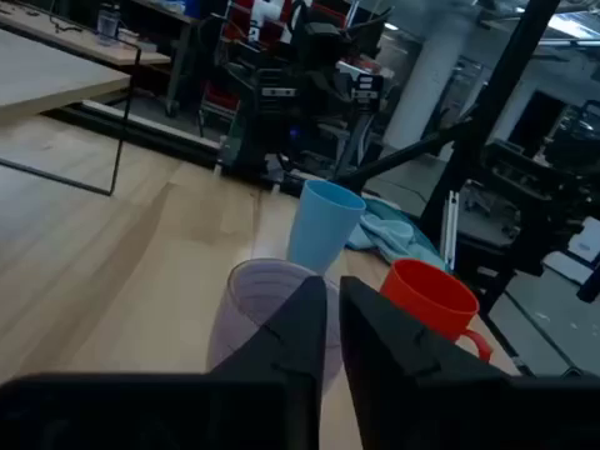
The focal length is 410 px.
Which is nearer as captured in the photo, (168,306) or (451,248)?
(168,306)

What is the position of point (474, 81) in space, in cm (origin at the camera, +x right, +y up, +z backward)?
(196.6, 161.5, -454.2)

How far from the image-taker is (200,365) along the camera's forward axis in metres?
0.302

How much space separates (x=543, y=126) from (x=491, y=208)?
163.83 inches

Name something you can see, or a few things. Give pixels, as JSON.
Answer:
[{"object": "purple mug", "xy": [269, 306]}]

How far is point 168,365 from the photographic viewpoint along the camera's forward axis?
0.954ft

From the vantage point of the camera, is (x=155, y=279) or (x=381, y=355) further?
(x=155, y=279)

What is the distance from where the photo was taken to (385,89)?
573 millimetres

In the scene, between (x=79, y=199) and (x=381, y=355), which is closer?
(x=381, y=355)

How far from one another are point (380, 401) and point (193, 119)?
14.810ft

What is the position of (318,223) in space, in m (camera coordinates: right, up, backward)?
(0.021, 0.002, -0.466)

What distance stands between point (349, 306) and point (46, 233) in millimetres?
377

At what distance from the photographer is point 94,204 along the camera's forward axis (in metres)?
0.454

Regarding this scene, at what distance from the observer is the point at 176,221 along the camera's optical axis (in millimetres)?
486

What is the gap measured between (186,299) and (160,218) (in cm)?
15.1

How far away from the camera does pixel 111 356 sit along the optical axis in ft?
0.920

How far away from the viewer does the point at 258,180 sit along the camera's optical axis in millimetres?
724

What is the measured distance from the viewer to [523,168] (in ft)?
2.463
